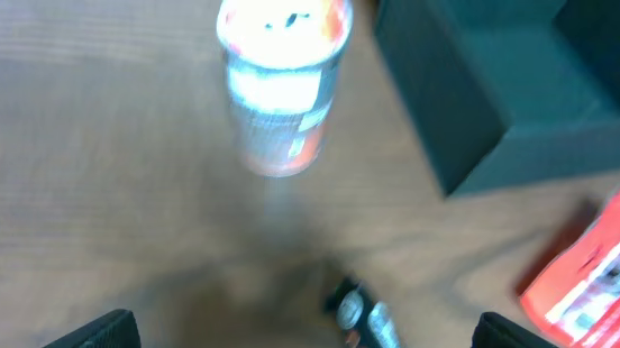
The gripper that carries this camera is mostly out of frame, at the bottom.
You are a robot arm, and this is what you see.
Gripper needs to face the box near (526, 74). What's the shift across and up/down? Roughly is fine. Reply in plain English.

Getting the TCP in line with the box near (526, 74) takes 21 cm to the right and 3 cm up.

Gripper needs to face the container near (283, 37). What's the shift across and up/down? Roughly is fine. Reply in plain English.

Getting the TCP in line with the container near (283, 37) takes 1 cm to the left and 7 cm up.

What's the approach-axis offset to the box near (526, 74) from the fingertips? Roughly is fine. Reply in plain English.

The forward offset of the box near (526, 74) from the gripper's fingertips along the approach axis is 28 cm.

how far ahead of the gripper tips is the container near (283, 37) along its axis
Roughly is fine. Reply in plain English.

In the pointing direction, the distance still to close between the jaws and the container near (283, 37) is 14 cm.

